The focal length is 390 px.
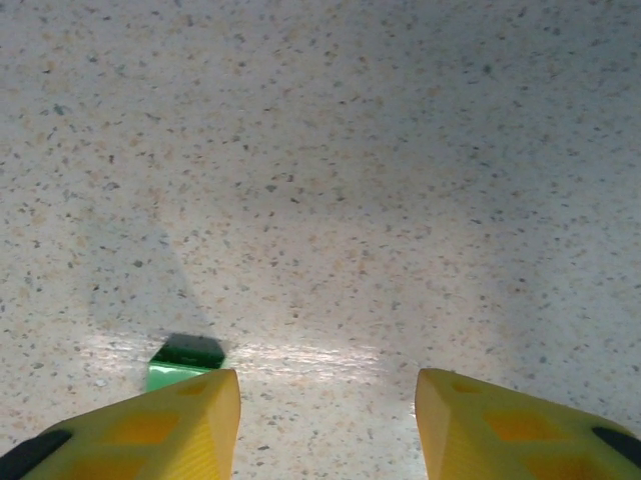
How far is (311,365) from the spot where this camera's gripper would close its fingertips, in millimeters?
102

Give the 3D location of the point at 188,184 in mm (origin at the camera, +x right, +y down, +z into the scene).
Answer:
(-60, -27, 176)

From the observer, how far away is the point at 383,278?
0.613 feet

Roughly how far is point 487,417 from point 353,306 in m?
0.121

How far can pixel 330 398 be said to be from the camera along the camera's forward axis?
7.68 inches

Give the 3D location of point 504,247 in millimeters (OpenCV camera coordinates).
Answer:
(87, 2, 187)

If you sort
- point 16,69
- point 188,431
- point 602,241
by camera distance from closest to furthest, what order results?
point 188,431 → point 16,69 → point 602,241

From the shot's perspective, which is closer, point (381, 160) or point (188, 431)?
point (188, 431)

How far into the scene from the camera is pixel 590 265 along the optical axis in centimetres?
19.1

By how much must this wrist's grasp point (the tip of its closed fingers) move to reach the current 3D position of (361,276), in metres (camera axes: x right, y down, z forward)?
(0.017, -0.019, 0.093)

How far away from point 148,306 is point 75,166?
7.1 cm

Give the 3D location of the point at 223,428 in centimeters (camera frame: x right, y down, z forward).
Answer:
(-2.0, 3.8, 8.0)

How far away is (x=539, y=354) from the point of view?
0.646ft

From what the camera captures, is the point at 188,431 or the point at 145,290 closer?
the point at 188,431

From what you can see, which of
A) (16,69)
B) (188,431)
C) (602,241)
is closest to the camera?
(188,431)

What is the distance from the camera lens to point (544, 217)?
18.6 cm

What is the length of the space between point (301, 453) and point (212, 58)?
19.3cm

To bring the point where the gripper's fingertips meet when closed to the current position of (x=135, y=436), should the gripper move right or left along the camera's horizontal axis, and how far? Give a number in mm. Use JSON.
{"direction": "left", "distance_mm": 36}

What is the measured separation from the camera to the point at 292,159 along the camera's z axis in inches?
6.95

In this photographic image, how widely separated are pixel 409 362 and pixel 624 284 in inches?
4.50

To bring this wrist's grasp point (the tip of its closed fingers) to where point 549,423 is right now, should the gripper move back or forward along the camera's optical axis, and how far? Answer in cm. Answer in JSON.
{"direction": "back", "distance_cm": 2.7}

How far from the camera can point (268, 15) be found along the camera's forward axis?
16.7 centimetres

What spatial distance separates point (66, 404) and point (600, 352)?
0.879 feet

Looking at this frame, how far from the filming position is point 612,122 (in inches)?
7.11

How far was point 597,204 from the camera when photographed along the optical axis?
18.6cm

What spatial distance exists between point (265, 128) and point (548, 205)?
13.7 centimetres
